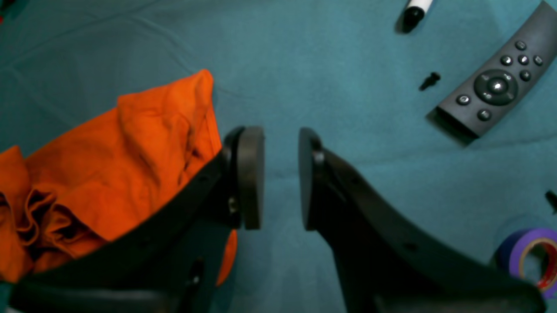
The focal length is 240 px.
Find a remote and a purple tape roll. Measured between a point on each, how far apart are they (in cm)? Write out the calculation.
Remote: pixel (488, 94), depth ≈ 17.9 cm
Purple tape roll: pixel (528, 238), depth ≈ 15.6 cm
Offset across the image ≈ 10.2 cm
Depth offset = 17.9 - 15.6 = 2.3 cm
Distance = √(offset across the image² + depth offset²) = √(10.2² + 2.3²) = 10.5 cm
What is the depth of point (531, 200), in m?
0.17
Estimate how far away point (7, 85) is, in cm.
32.0
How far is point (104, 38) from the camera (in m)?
0.30
